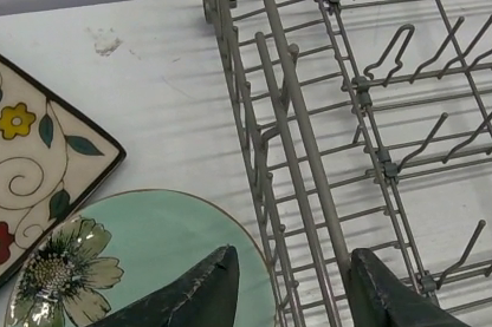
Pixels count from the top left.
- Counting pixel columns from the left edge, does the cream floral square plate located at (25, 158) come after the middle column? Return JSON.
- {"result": "no"}
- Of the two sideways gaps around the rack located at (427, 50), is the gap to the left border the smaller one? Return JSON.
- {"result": "no"}
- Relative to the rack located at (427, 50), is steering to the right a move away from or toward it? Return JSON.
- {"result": "toward"}
